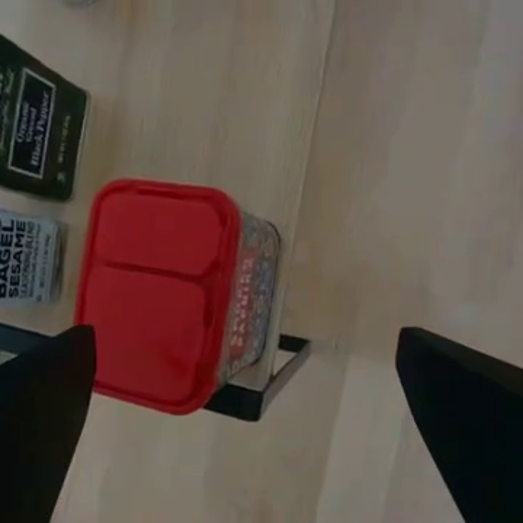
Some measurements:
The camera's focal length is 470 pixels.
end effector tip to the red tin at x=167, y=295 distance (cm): 3.4
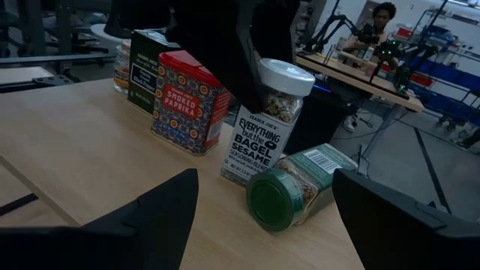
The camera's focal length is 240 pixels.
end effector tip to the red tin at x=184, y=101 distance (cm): 14.1
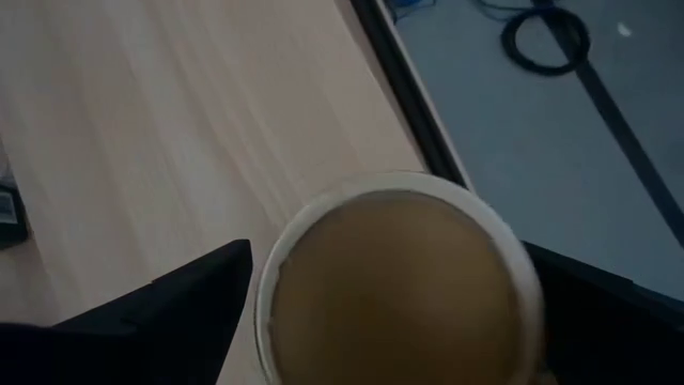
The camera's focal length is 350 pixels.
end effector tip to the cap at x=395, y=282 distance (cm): 3.4
